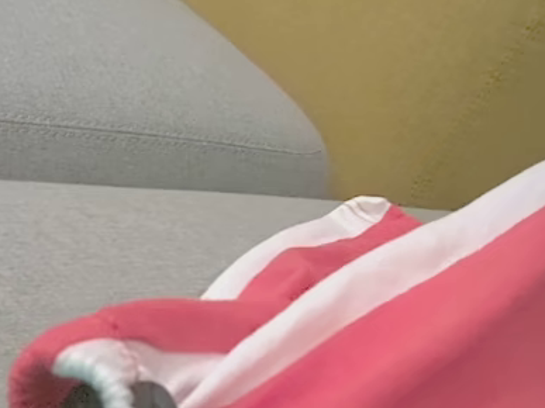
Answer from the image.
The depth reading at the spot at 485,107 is sixty-seven centimetres.
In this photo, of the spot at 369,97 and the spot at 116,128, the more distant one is the spot at 369,97.
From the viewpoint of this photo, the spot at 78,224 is twenty-six centimetres away.
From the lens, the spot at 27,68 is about forty-five centimetres away.
